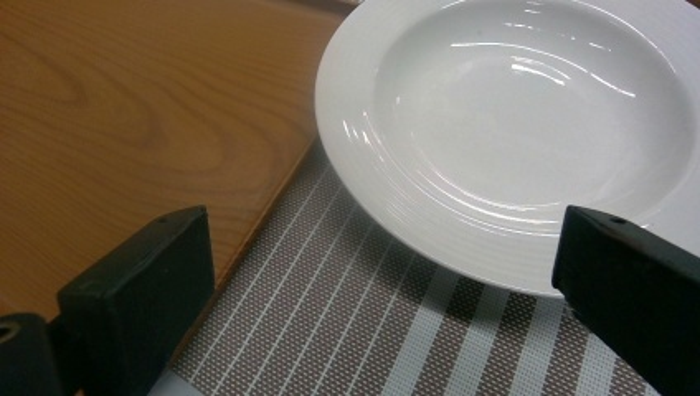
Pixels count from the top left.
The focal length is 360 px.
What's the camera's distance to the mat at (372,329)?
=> 161 mm
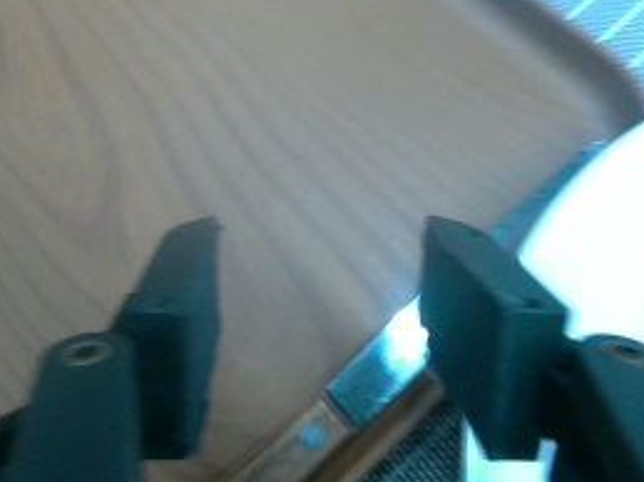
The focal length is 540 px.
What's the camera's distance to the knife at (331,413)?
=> 146 mm
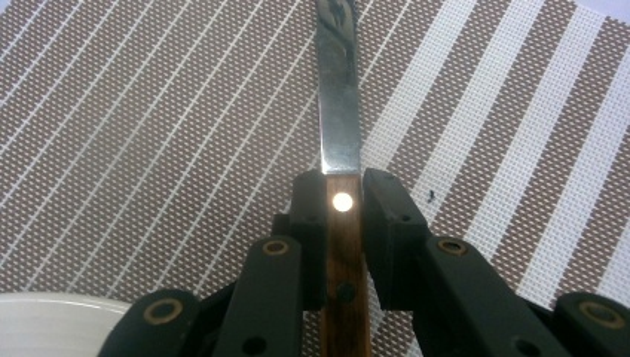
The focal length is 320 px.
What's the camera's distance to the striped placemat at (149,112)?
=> 120 mm
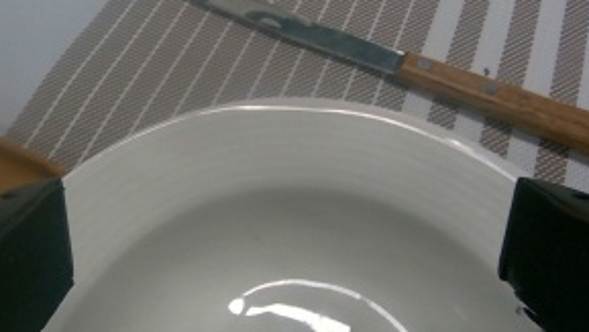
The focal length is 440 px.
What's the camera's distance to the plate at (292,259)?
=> 152 mm
